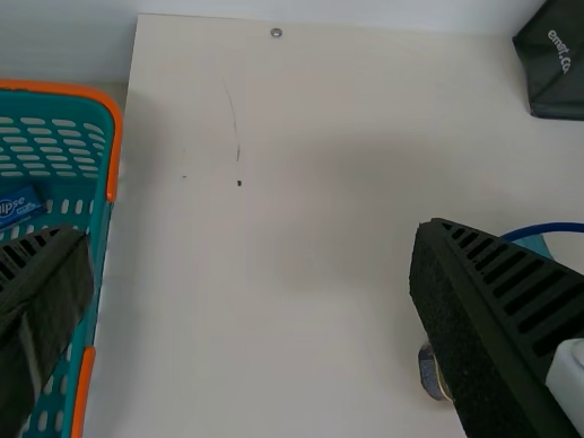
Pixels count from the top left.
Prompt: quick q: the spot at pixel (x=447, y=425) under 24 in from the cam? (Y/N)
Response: Y

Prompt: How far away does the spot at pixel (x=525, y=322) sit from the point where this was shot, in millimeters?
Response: 79 mm

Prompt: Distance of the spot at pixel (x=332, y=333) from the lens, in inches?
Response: 16.9 in

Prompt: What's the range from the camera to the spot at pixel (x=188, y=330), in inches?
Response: 16.2 in

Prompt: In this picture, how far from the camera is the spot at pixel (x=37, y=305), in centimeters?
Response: 8.6 cm

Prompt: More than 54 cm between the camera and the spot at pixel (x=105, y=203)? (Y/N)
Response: N

